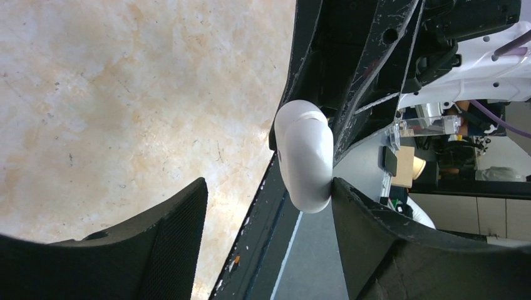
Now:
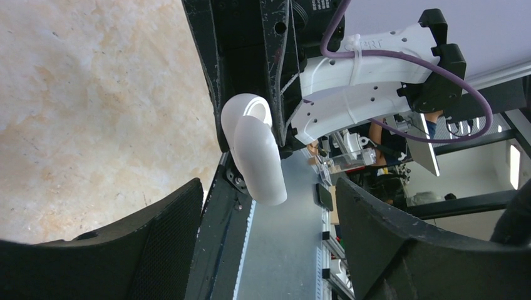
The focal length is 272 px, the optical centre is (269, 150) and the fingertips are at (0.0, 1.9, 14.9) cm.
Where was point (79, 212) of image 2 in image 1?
[162, 155]
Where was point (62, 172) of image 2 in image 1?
[149, 115]
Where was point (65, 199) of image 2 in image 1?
[151, 142]
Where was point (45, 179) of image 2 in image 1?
[135, 122]
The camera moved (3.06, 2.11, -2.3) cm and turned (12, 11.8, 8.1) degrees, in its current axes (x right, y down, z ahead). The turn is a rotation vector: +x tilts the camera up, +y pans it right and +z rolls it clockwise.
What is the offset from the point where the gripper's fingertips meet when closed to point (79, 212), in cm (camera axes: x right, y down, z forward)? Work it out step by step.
In image 1: (162, 155)
Lens distortion: small
Corrected for the turn = (162, 155) rotated by (-12, -11.8, -8.1) degrees = (92, 239)
Parallax in y = 239 − 212 = 27 px
Pixels from centre = 239 − 150 = 89 px
Depth = (focal length × move down − pixels from centre × move ahead) / parallax = (272 × 2.11 − 89 × (-2.3)) / 27 = (573.92 − (-204.7)) / 27 = 778.62 / 27 = 28.8 cm
Right of the camera ≈ -20.5 cm
Down from the camera ≈ 6.7 cm
From the fingertips = (right, down, depth) − fingertips = (-20.5, 6.7, 28.8) − (0.0, 1.9, 14.9) = (-20.5, 4.8, 13.9) cm
Would closing now pinch that exact spot? no
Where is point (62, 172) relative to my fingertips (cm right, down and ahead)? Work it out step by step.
In image 1: (149, 115)
Lens distortion: small
Corrected for the turn = (149, 115) rotated by (-12, -11.8, -8.1) degrees = (74, 195)
Parallax in y = 195 − 172 = 23 px
Pixels from centre = 195 − 150 = 45 px
Depth = (focal length × move down − pixels from centre × move ahead) / parallax = (272 × 2.11 − 45 × (-2.3)) / 23 = (573.92 − (-103.5)) / 23 = 677.42 / 23 = 29.5 cm
Right of the camera ≈ -22.9 cm
Down from the camera ≈ 2.4 cm
From the fingertips = (right, down, depth) − fingertips = (-22.9, 2.4, 29.5) − (0.0, 1.9, 14.9) = (-22.9, 0.5, 14.6) cm
Would closing now pinch that exact spot? no
